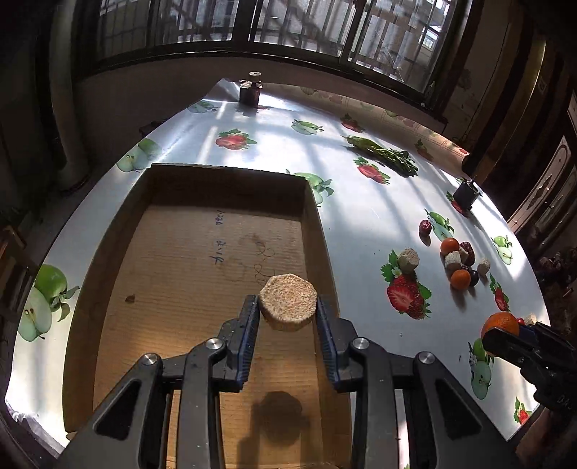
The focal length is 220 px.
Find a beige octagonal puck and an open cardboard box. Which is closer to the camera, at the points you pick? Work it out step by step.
Beige octagonal puck: pixel (288, 301), depth ≈ 11.5 cm
Open cardboard box: pixel (230, 187), depth ≈ 25.5 cm
Compare the depths: 11.5 < 25.5
Answer: beige octagonal puck
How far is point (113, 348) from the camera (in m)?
0.13
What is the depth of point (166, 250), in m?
0.20
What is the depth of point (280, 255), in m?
0.22
